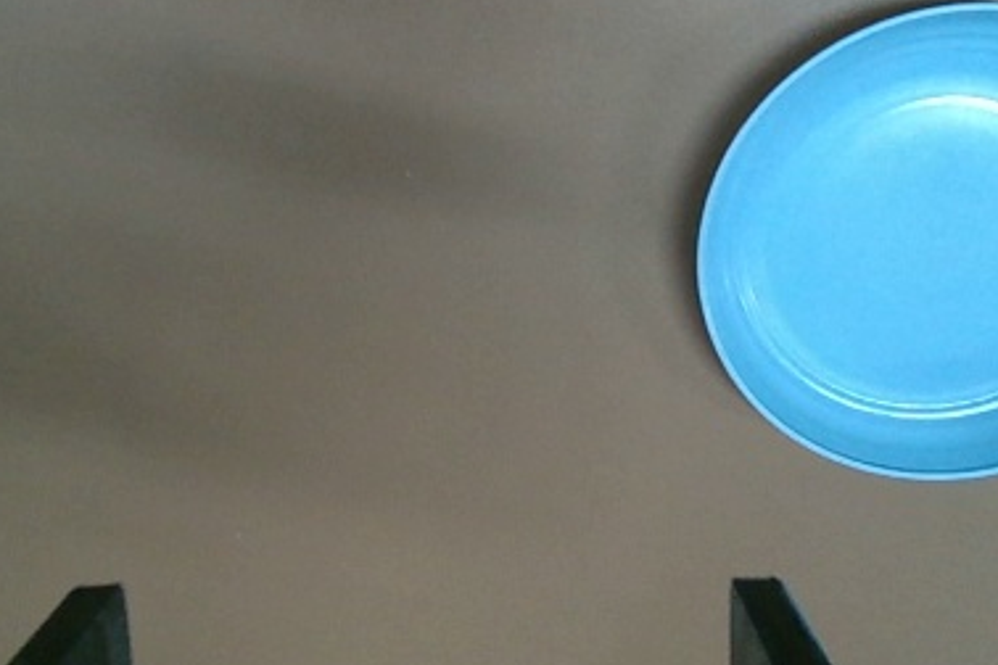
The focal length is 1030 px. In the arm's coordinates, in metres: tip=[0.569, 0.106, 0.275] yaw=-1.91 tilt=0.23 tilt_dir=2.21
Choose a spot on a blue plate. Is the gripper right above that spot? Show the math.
Blue plate: pixel (964, 225)
Where the gripper would land: (554, 163)
Error right in the image ≈ 0.167 m
Error up in the image ≈ -0.022 m
Image right, in the arm's axes = (cos(yaw), sin(yaw)) = (cos(-1.91), sin(-1.91)) = (-0.333, -0.943)
Image up, in the arm's axes = (-sin(yaw), cos(yaw)) = (0.943, -0.333)
Move = error right × image right + error up × image up = 0.167 × (-0.333, -0.943) + (-0.022) × (0.943, -0.333) = (-0.076, -0.150) m
Target = tip + move = (0.569, 0.106) + (-0.076, -0.150) = (0.493, -0.044) m
Length of the move = √((-0.076)² + (-0.150)²) = 0.168 m
Lined up (within 0.02 m)? 0.168 ≥ 0.02, so no
